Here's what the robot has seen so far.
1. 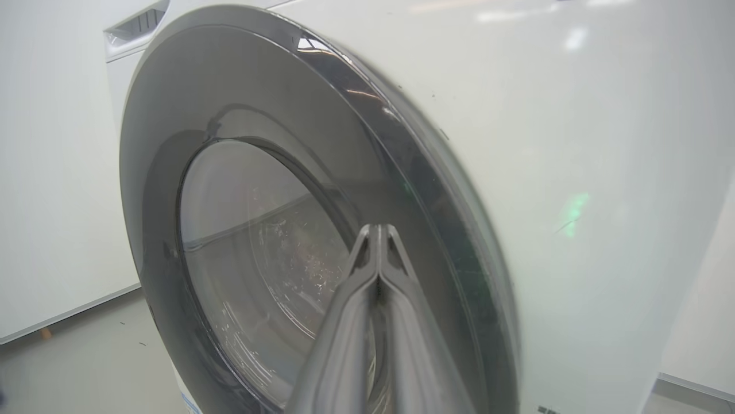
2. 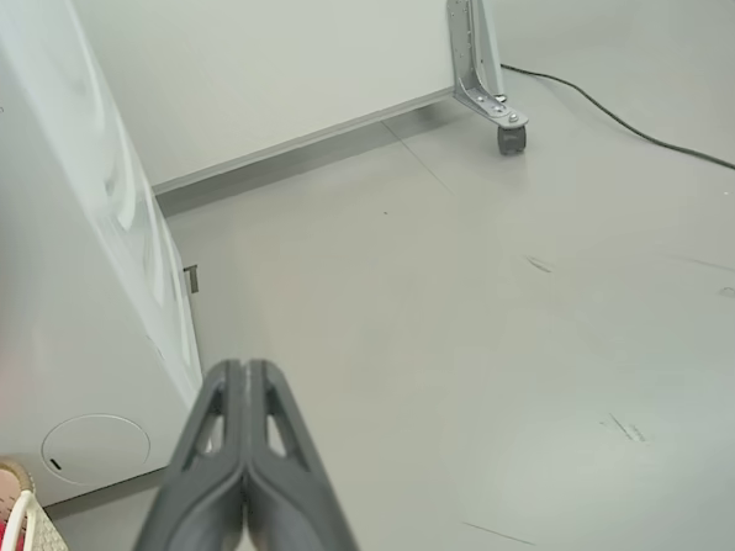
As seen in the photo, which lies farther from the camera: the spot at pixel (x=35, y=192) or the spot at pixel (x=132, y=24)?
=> the spot at pixel (x=132, y=24)
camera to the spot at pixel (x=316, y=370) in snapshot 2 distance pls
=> 29.8 inches
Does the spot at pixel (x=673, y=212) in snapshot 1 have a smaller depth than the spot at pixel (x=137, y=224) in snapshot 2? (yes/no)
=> yes
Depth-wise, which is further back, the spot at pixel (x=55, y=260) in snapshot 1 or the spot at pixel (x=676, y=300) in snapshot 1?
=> the spot at pixel (x=55, y=260) in snapshot 1
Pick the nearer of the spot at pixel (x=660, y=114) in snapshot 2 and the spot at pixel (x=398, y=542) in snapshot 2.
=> the spot at pixel (x=398, y=542) in snapshot 2
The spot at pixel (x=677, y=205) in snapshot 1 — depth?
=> 4.5 inches
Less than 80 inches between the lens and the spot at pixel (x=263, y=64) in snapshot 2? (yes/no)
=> yes
